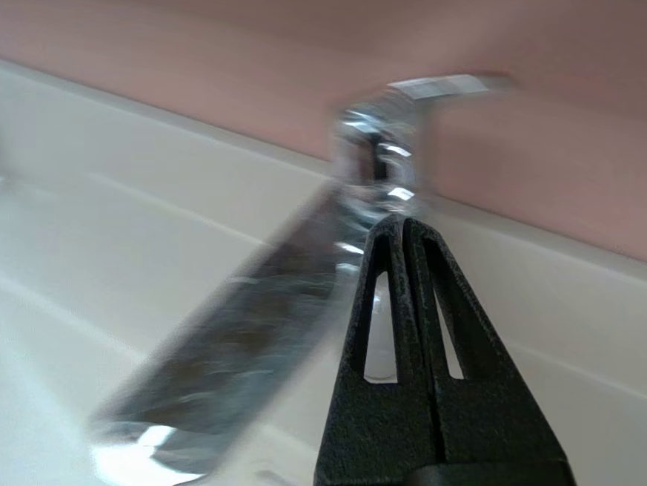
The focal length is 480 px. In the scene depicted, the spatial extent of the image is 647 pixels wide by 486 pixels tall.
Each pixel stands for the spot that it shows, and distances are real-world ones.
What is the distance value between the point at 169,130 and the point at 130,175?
81 mm

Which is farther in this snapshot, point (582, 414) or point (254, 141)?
point (254, 141)

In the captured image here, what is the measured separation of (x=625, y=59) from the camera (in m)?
0.17

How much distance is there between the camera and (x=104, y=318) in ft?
1.02

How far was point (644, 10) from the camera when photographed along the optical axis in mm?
156

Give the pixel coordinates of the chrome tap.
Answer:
[376, 153]

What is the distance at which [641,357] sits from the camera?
0.22 metres

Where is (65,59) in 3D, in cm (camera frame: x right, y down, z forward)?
(-18.1, -13.0, 35.7)

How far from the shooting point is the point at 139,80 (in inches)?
12.85

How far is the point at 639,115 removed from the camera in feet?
0.57

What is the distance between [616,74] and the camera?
0.562 feet

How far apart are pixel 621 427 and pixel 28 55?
18.24 inches

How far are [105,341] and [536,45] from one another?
0.913 ft

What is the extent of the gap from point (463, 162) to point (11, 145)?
0.41 meters

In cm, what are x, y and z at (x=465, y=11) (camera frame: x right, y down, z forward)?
(5.8, -9.4, 19.0)

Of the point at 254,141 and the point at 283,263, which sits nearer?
the point at 283,263

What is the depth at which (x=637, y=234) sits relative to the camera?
7.89 inches
